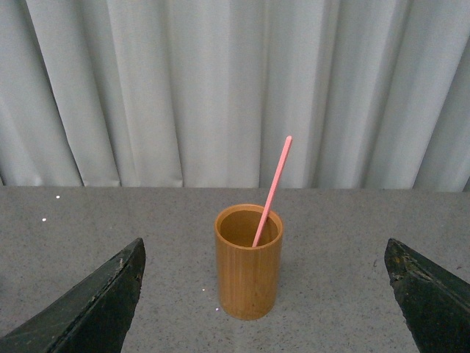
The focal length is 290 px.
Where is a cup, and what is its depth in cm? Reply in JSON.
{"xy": [247, 268], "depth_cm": 33.0}
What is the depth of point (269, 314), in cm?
38.7
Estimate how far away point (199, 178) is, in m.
0.668
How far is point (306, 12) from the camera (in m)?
0.489
